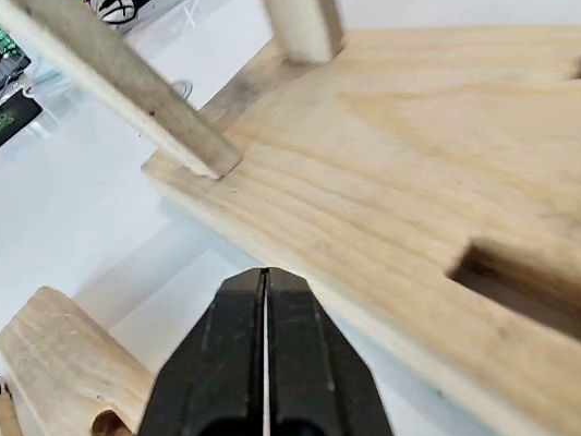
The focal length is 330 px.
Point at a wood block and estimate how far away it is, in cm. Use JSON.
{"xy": [83, 386], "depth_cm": 12.6}
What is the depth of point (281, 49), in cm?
20.0
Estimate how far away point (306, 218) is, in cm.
12.6
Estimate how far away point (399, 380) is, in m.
0.104
